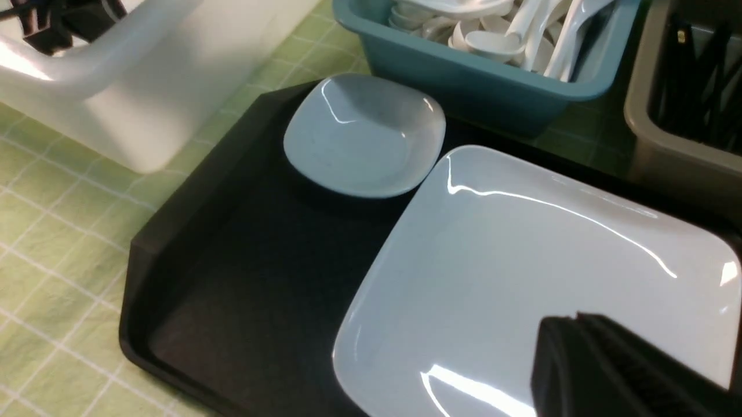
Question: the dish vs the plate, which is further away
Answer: The dish, I'd say.

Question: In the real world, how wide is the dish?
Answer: I'd put it at 130 mm.

